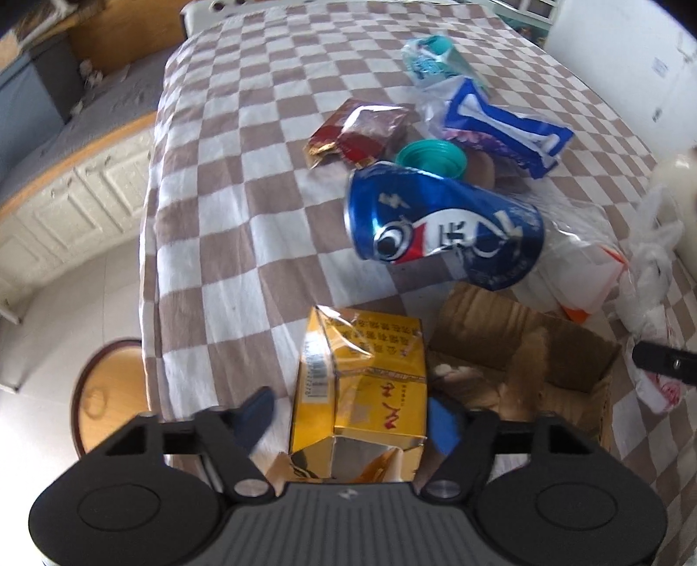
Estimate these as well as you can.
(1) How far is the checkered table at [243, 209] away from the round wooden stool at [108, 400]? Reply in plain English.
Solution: Roughly 19.1 inches.
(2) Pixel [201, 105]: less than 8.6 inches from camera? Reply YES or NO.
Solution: NO
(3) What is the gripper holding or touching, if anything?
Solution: The gripper has a yellow box between its fingers.
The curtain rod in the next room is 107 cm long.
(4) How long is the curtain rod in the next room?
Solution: The curtain rod in the next room is 107 cm long.
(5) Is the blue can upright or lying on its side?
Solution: The blue can is lying on its side.
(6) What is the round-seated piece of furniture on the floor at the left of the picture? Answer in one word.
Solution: Stool
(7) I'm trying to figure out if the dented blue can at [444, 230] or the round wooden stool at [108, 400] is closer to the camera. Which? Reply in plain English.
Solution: That would be the dented blue can.
